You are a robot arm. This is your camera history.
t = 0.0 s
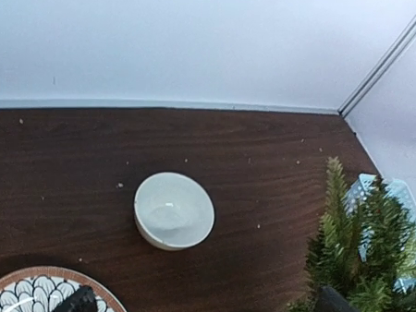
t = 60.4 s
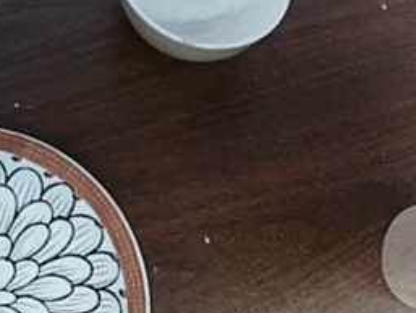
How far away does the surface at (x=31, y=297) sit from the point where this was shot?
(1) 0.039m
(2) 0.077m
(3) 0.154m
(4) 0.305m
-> (4)
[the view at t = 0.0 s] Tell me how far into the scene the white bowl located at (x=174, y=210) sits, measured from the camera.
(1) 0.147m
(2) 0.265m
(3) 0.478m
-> (3)
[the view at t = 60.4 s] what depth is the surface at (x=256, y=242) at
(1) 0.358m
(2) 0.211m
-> (1)
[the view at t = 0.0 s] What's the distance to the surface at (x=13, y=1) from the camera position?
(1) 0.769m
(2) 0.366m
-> (2)
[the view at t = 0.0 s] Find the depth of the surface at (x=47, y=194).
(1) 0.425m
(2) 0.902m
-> (1)
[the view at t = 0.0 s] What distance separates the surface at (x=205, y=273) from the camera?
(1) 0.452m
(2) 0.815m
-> (1)
